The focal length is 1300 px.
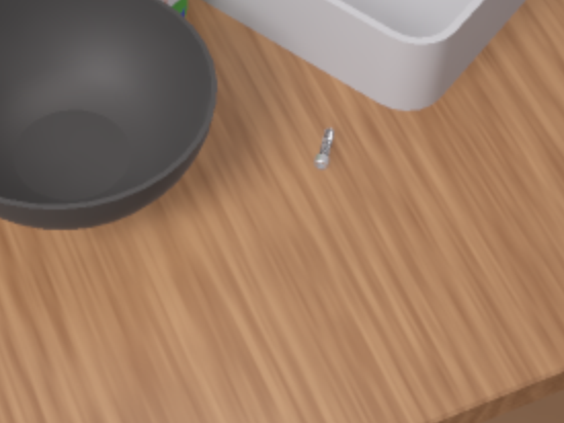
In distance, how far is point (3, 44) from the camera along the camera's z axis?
76.5cm

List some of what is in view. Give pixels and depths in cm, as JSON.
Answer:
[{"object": "bowl", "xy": [60, 99], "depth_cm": 77.8}]

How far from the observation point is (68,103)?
2.550 feet

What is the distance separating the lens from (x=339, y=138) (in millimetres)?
779

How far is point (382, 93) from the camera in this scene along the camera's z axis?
2.585 ft

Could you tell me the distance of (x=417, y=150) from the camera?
2.547 ft

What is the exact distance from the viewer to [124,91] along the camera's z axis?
2.550 ft

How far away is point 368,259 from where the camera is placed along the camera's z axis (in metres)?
0.73

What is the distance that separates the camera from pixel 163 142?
2.479 ft
